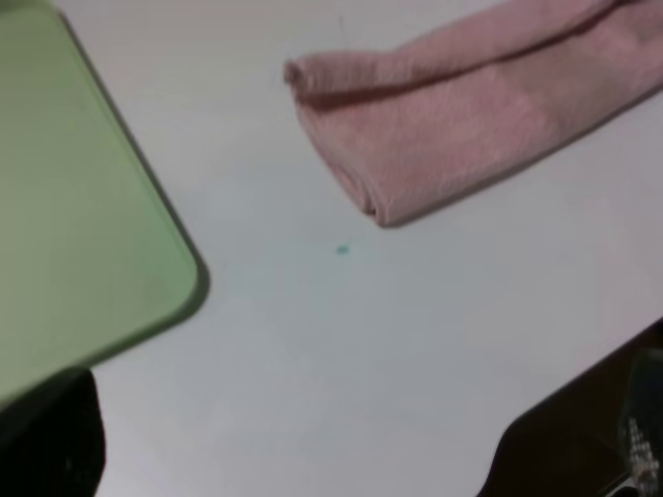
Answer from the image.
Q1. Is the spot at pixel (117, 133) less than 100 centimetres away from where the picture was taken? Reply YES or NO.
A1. YES

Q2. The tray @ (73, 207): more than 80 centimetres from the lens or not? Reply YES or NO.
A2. NO

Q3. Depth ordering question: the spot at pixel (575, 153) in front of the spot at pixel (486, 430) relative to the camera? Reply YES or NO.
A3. NO

